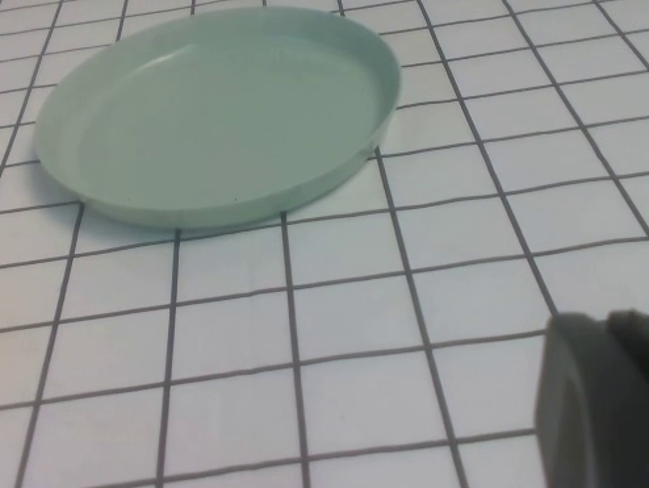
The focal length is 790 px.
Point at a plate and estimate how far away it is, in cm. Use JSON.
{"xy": [222, 117], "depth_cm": 43.0}
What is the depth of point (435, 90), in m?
0.43
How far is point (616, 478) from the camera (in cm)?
7.5
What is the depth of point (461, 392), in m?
0.29
